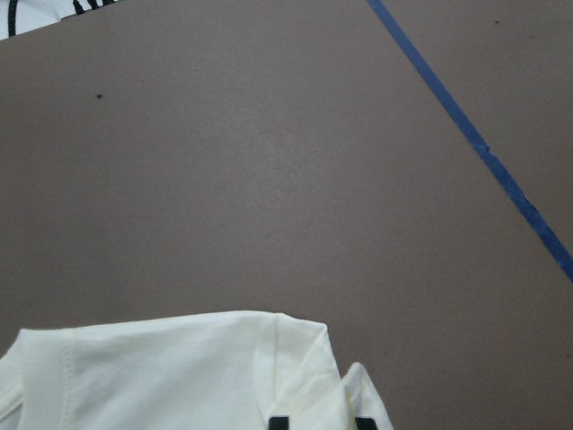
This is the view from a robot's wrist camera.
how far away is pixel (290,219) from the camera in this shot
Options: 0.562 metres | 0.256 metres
0.256 metres
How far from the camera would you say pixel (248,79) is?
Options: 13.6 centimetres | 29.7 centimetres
29.7 centimetres
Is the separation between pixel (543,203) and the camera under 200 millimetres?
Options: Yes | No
No
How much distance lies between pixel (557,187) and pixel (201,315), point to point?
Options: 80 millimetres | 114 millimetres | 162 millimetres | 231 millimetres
231 millimetres
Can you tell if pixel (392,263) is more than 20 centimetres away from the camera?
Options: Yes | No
Yes
